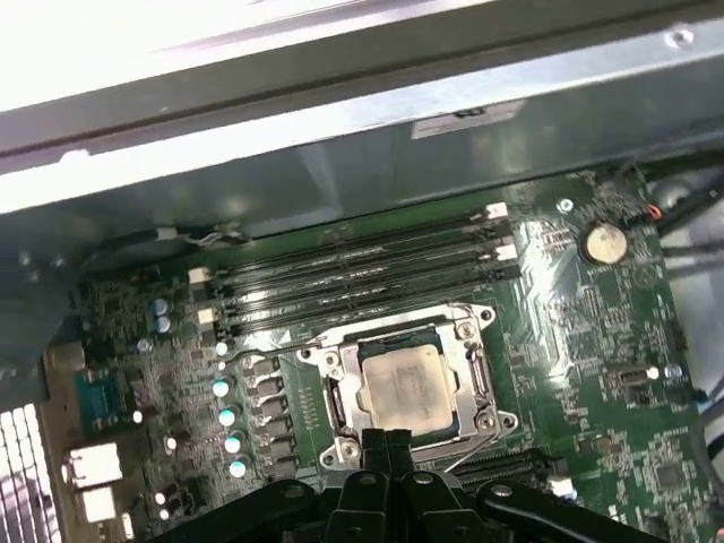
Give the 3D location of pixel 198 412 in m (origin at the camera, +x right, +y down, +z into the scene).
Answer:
(-0.083, 0.070, 0.231)

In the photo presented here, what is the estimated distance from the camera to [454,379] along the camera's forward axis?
22.3 centimetres

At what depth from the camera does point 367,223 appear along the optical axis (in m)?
0.230

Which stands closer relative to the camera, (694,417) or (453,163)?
(453,163)

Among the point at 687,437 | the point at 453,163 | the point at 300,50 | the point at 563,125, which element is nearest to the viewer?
the point at 300,50

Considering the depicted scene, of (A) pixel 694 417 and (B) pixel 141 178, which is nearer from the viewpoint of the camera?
(B) pixel 141 178

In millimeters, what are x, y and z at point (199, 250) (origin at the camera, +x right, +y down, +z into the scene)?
(-81, -13, 229)

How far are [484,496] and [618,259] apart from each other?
0.547 feet

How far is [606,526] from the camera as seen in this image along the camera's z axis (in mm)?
93

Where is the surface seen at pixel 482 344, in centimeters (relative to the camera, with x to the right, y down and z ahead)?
(6.2, 3.4, 22.4)

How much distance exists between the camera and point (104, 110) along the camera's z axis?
0.083 meters

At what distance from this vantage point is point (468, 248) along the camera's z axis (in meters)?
0.227

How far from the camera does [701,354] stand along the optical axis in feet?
0.784

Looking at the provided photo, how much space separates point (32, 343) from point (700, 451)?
30.5cm

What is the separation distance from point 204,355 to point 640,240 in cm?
23.3

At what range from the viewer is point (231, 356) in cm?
23.1

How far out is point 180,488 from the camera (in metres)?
0.229

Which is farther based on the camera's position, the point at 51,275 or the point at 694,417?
the point at 694,417

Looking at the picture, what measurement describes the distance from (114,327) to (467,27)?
224 mm

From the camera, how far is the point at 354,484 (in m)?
0.112

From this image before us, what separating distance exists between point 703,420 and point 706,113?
0.137 meters

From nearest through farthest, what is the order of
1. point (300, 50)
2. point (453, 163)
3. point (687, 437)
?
point (300, 50) → point (453, 163) → point (687, 437)

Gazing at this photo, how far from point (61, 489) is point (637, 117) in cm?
28.1
